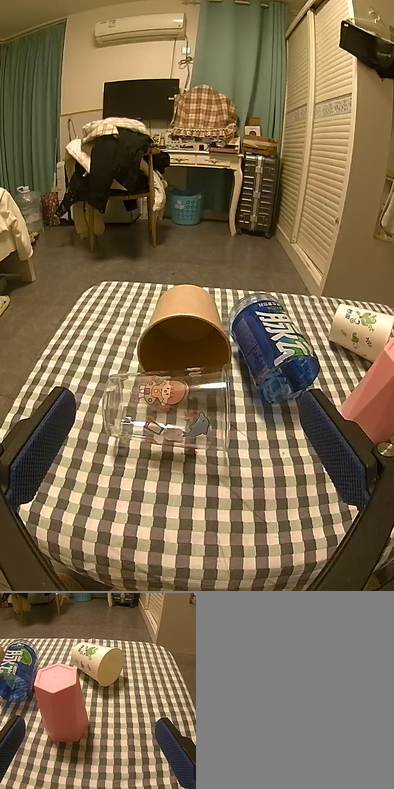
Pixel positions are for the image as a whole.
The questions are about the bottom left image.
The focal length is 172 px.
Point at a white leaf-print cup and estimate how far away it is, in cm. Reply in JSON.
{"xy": [98, 662], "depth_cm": 27.9}
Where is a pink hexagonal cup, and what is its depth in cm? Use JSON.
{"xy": [62, 703], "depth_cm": 18.6}
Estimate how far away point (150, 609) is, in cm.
180.1
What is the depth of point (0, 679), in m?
0.248
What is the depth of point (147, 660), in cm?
37.9
